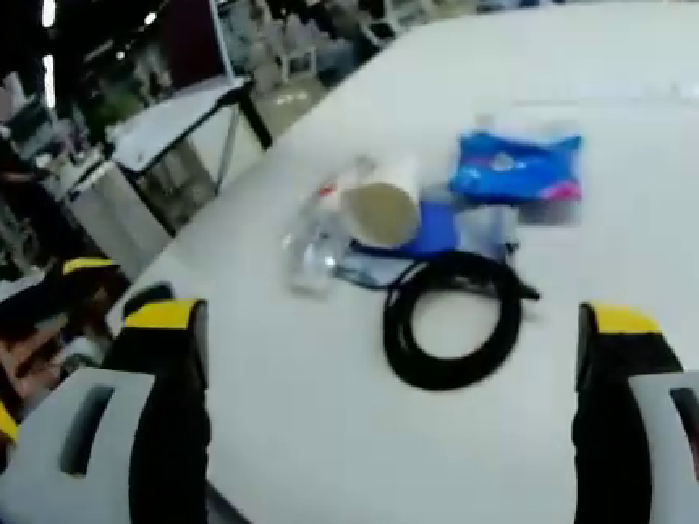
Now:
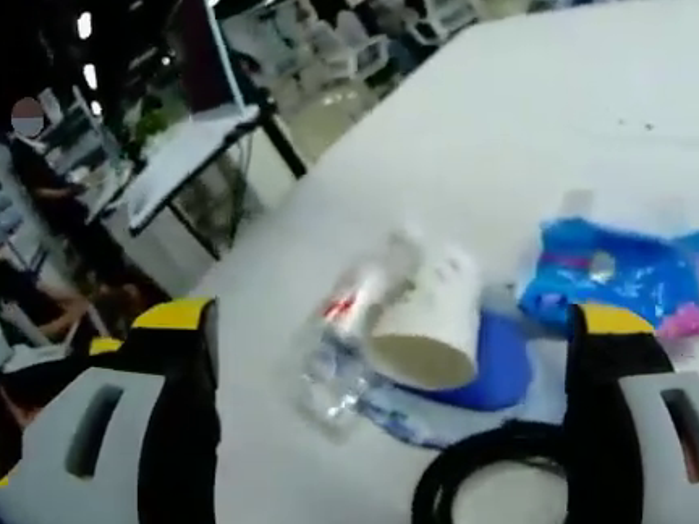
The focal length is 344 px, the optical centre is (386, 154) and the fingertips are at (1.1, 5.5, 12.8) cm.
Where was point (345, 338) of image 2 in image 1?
[323, 223]
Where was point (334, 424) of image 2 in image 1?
[316, 289]
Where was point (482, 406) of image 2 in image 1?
[426, 253]
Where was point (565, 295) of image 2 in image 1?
[477, 180]
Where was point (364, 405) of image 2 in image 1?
[339, 269]
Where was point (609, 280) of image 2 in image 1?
[508, 170]
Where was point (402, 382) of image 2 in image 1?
[367, 245]
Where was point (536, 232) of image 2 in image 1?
[456, 142]
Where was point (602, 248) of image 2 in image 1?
[502, 151]
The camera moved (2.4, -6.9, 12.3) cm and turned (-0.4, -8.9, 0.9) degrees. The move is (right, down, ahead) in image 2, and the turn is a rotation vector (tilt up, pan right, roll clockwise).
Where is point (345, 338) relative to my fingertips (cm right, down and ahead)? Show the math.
Same point in image 1: (323, 223)
Lens distortion: too large to triangulate
Depth by eye ≈ 20.5 cm
Right of the camera ≈ -2.8 cm
Down from the camera ≈ 12.4 cm
Offset = (right, down, depth) − fingertips = (-2.8, 12.4, 20.5) − (1.1, 5.5, 12.8) = (-3.9, 6.9, 7.7) cm
Would the fingertips close on that exact spot? no
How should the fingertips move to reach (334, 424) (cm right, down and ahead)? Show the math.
Same point in image 1: (316, 289)
Lens distortion: too large to triangulate
Depth by eye ≈ 19.4 cm
Right of the camera ≈ -3.9 cm
Down from the camera ≈ 20.1 cm
Offset = (right, down, depth) − fingertips = (-3.9, 20.1, 19.4) − (1.1, 5.5, 12.8) = (-5.0, 14.6, 6.6) cm
Would the fingertips close on that exact spot? no
